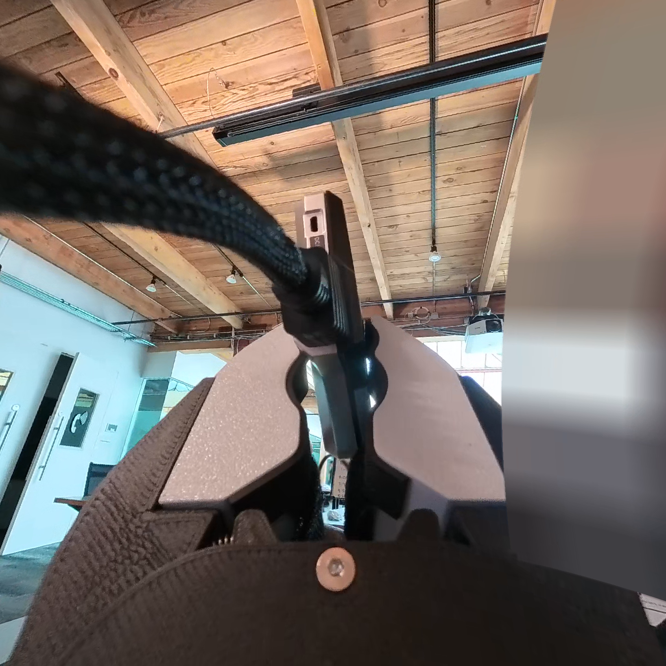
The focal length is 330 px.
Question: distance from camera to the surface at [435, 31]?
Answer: roughly 1988 millimeters

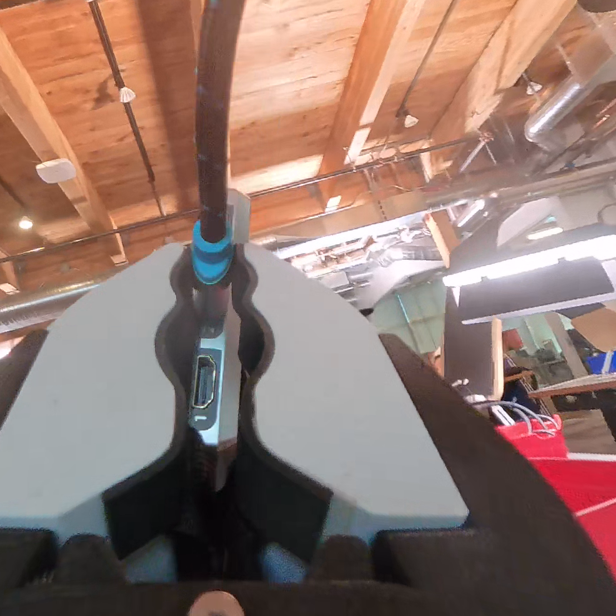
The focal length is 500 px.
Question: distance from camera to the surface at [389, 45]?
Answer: roughly 3434 millimeters

